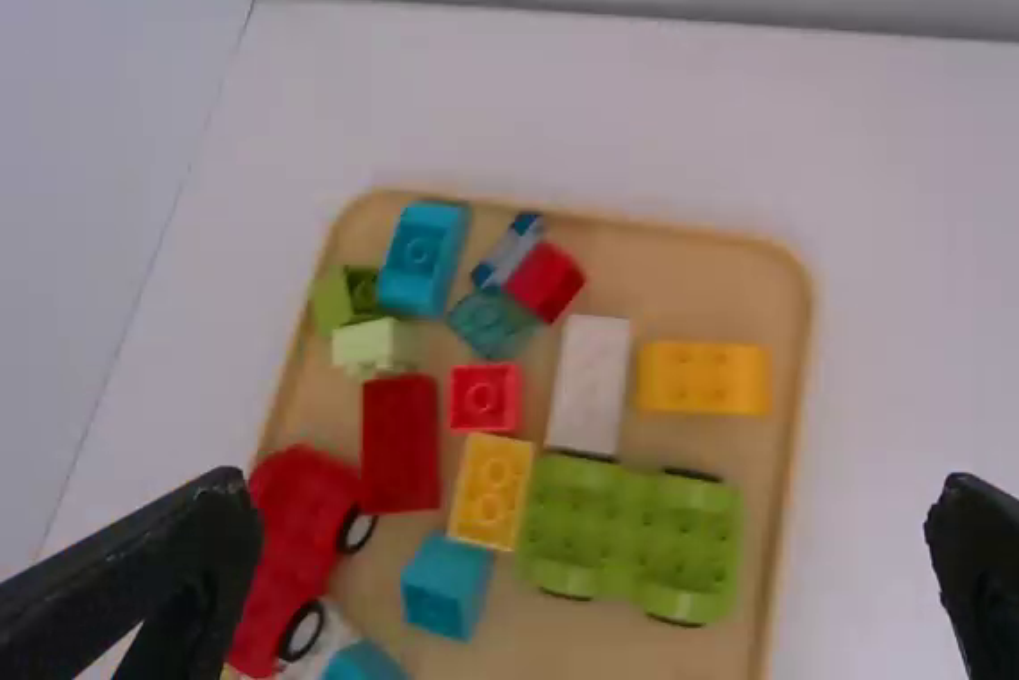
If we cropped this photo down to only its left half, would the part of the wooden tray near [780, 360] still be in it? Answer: no
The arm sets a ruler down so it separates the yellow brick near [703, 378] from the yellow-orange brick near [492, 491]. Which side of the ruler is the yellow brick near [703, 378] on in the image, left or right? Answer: right
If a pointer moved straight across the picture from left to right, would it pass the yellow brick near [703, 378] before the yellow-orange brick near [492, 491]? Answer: no
